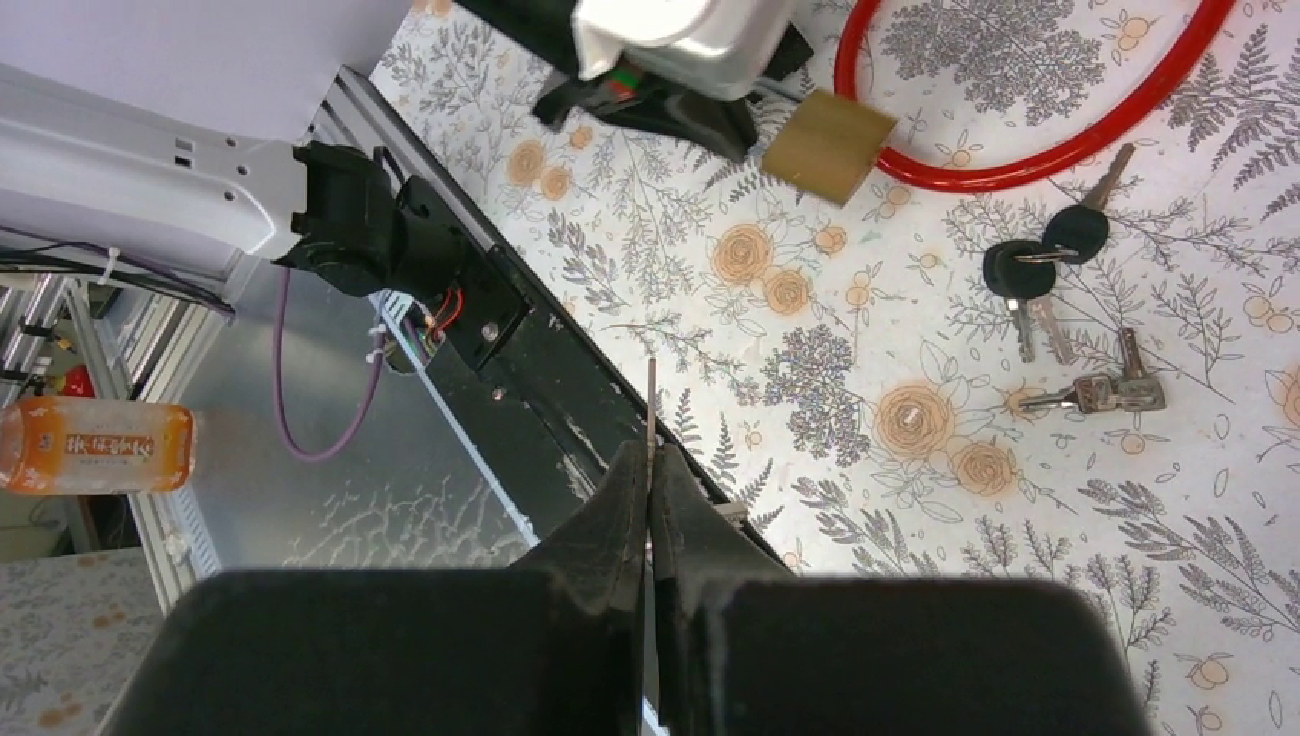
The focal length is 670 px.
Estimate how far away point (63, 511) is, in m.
2.243
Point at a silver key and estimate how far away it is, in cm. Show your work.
Location: (1040, 305)
Edges: (1038, 299), (1067, 363)
Apparent size = sqrt((1067 - 1038)^2 + (363 - 299)^2) = 70 px
Physical size ≈ 3.4 cm
Distance from the camera = focal length * physical size / apparent size = 670 * 3.4 / 70 = 32.5 cm
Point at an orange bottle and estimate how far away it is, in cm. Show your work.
Location: (83, 445)
Edges: (97, 399), (97, 492)
Apparent size = 492 - 399 = 93 px
Physical size ≈ 9.5 cm
Distance from the camera = focal length * physical size / apparent size = 670 * 9.5 / 93 = 68.4 cm
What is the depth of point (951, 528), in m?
0.338
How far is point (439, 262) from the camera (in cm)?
52.0
